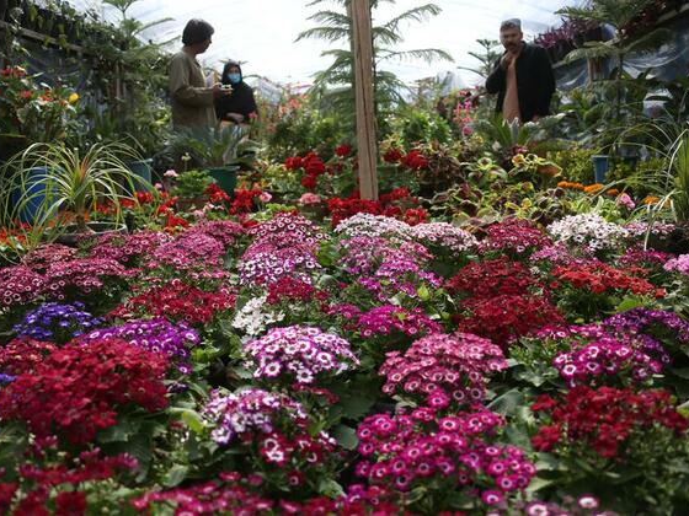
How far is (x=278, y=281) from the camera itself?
116 inches

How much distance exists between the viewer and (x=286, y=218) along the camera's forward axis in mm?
4139

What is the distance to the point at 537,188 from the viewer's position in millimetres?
6011

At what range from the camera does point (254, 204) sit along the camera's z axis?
640cm

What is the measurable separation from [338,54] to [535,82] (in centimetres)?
207

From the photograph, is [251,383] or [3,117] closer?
[251,383]

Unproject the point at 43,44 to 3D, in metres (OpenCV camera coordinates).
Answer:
(-3.71, -2.63, 8.62)

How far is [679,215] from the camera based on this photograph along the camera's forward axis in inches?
158

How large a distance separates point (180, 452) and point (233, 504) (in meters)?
0.49

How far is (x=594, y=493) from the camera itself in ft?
5.49

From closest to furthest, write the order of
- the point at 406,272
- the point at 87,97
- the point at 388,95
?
1. the point at 406,272
2. the point at 388,95
3. the point at 87,97

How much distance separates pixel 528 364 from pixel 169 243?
87.6 inches

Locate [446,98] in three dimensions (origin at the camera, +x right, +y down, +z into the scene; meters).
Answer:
(1.88, -2.94, 12.87)

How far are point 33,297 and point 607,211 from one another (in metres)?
3.48

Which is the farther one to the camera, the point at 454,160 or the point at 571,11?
the point at 571,11

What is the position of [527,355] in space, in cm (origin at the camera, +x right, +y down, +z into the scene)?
(64, 34, 243)

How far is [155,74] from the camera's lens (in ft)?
34.6

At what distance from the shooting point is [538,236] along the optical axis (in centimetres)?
367

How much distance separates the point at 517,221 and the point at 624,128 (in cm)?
311

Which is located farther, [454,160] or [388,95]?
[388,95]

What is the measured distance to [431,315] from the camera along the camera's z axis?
2.96 meters

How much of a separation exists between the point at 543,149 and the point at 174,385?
554cm

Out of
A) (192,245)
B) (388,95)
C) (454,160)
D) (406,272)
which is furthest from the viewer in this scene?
(388,95)
